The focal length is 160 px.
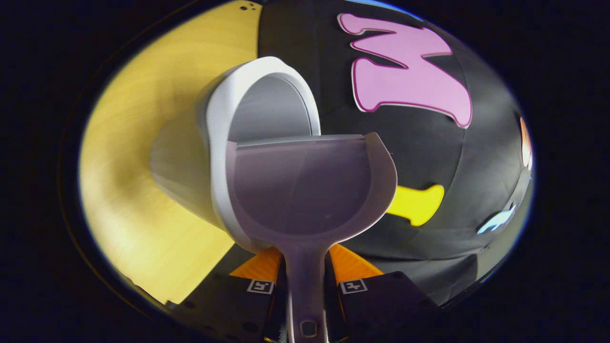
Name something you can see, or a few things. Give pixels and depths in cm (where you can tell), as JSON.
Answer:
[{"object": "yellow wood-grain tabletop", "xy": [133, 157]}, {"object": "dustpan", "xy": [305, 190], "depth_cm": 15.5}, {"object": "garbage bin", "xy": [257, 109]}]

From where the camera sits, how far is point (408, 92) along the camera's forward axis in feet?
0.77

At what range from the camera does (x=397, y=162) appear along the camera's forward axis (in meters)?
0.33

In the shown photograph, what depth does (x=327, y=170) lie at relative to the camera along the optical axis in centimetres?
16.0

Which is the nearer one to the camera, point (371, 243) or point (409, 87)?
point (409, 87)

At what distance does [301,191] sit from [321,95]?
12.65 inches

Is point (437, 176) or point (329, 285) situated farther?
point (437, 176)

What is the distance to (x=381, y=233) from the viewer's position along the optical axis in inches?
17.12

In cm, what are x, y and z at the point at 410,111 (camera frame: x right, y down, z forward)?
(23.4, -16.4, 25.6)

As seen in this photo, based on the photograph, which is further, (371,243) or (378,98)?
(371,243)

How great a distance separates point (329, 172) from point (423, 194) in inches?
12.88

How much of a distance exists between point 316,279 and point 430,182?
0.38 metres

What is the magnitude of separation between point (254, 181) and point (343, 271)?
130 mm

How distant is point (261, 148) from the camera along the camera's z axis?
0.17 meters

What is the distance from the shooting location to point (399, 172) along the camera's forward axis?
33.6cm

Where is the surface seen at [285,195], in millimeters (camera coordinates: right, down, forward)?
(-21, 23, 154)

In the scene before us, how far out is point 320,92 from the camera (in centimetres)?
34.4

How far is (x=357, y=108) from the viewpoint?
32.7cm
